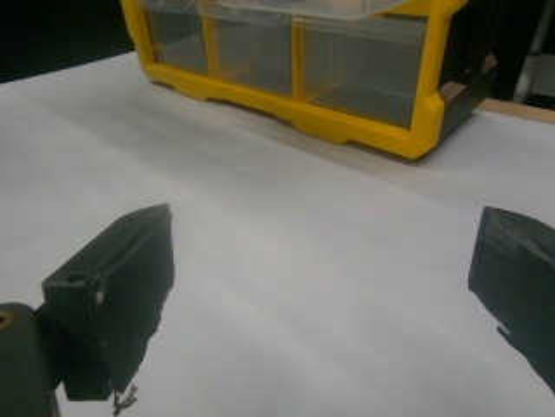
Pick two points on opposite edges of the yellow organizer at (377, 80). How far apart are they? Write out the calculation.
Actual size ≈ 38.3 cm
Opposite edges: (153, 79), (493, 79)
Size in pixels = 493 - 153 = 340 px
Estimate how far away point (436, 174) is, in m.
0.29
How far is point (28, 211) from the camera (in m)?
0.27
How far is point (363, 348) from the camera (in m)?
0.17
